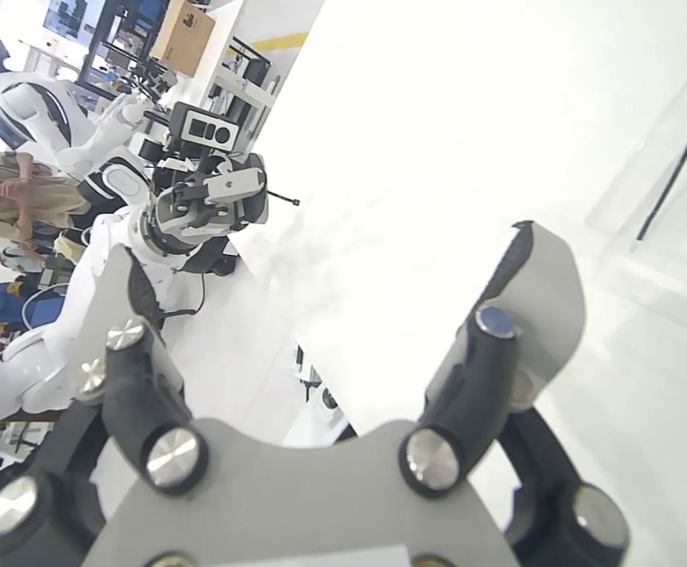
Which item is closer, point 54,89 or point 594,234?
point 594,234

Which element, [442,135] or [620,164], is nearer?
[620,164]

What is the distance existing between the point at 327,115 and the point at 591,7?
0.312 meters

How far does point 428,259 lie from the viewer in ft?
0.987

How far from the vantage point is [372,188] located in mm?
366

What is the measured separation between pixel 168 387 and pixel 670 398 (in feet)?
0.742

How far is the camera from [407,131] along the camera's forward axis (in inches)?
13.29

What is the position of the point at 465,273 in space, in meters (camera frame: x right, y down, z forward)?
(0.097, -0.011, 0.274)

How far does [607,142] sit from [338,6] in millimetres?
490

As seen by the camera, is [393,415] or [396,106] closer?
[393,415]

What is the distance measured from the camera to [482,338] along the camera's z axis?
0.080 meters

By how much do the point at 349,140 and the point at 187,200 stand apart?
0.230m

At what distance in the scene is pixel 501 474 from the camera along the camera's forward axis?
0.235 meters

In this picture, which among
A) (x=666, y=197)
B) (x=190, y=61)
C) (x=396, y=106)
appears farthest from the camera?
(x=190, y=61)

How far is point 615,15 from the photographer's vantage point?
8.26 inches

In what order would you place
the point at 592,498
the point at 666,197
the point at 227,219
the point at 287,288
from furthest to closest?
the point at 287,288 > the point at 227,219 > the point at 666,197 > the point at 592,498

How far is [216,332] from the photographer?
7.181ft

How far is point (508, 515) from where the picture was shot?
22.8cm

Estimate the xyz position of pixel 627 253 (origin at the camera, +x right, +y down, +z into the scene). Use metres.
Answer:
(0.164, -0.020, 0.199)

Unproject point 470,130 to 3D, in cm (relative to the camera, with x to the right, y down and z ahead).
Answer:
(11.5, -14.0, 28.3)

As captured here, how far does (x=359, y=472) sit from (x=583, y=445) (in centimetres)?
19.5

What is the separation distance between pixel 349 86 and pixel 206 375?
7.113 ft

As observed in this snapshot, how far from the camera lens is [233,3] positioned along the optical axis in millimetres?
1344
